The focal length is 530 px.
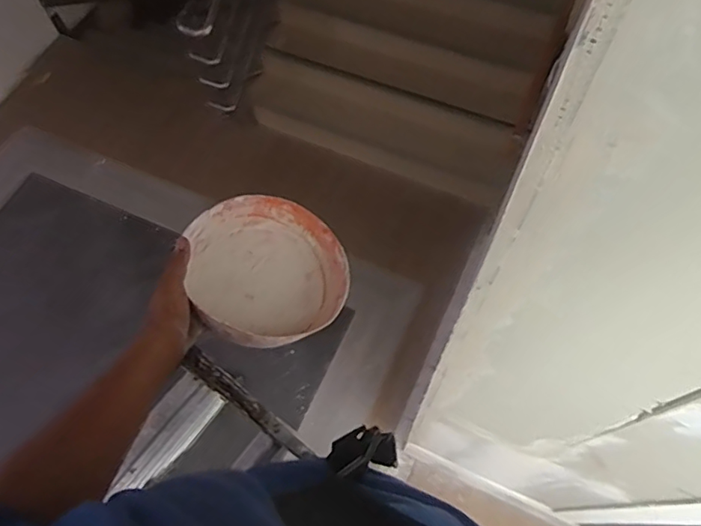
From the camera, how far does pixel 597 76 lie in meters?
0.41

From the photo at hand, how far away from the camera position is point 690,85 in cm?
38.1

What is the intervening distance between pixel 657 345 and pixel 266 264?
1.777ft

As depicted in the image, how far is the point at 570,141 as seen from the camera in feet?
1.55

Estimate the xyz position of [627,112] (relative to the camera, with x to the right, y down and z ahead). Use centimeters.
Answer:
(21.9, -11.9, 42.1)

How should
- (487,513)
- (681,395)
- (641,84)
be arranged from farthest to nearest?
1. (487,513)
2. (681,395)
3. (641,84)

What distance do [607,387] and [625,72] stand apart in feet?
2.31

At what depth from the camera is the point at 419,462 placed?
2191mm

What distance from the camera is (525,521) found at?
7.460 ft

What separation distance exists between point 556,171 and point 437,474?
1.98m

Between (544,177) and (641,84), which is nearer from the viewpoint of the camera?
(641,84)

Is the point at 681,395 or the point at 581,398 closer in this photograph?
the point at 681,395

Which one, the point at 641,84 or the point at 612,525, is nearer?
the point at 641,84

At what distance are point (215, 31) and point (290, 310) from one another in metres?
2.37

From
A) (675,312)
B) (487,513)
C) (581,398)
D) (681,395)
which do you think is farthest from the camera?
(487,513)

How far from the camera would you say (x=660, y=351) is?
0.73 metres

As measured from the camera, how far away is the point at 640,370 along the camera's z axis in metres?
0.82

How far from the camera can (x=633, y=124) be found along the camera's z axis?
428 mm

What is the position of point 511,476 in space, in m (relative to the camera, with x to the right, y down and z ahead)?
(0.548, 0.726, 1.808)

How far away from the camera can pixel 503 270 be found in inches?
28.20

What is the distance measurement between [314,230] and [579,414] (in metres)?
0.73

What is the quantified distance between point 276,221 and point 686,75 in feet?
1.62

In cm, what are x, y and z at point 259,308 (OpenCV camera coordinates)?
(-11.5, 5.7, 67.4)
